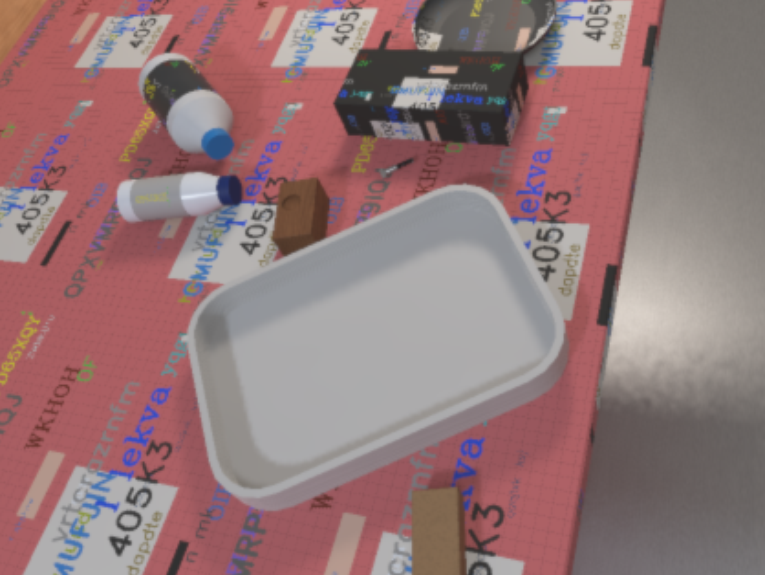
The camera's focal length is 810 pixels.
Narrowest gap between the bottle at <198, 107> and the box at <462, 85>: 11.3 centimetres
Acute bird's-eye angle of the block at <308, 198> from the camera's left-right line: 87 deg
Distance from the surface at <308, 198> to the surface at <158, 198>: 16.2 centimetres
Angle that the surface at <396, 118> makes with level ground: 90 deg
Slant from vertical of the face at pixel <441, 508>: 90 deg
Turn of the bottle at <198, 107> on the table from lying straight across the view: 57 deg
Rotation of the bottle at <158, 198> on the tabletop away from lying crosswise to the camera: 6 deg
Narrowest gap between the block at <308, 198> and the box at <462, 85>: 8.2 centimetres
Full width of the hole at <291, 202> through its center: 1.9 centimetres
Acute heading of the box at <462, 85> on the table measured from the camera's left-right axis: 20 deg
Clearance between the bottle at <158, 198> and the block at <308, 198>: 5.5 centimetres
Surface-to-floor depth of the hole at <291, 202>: 0.4 centimetres
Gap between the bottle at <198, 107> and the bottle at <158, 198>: 1.9 centimetres
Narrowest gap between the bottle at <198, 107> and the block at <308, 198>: 9.5 centimetres
